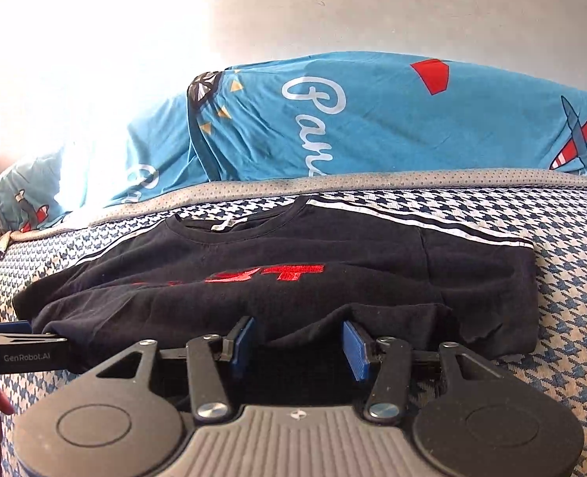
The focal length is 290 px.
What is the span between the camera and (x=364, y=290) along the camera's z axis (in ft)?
0.648

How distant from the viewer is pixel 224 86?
371 mm

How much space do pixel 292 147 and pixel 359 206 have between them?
0.140m

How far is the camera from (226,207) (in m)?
0.375

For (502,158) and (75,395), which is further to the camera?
(502,158)

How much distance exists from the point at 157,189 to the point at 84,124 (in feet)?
0.758

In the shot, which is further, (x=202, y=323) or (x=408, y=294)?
(x=408, y=294)

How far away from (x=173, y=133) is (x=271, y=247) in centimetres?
26.2

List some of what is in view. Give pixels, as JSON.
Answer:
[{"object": "grey mesh strip", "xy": [413, 180]}]

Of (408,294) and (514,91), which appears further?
(514,91)

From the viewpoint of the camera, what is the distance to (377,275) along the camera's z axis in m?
0.212

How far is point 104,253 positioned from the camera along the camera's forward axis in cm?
33.2

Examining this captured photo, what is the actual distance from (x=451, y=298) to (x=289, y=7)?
460 mm

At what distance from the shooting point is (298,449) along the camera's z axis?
44mm

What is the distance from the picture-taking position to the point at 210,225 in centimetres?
32.9

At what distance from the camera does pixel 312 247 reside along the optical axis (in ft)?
0.872

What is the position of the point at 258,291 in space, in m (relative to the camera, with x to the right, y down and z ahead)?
(-0.023, 0.034, 0.186)

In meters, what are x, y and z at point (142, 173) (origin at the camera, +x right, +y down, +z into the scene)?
(-0.242, -0.107, 0.419)
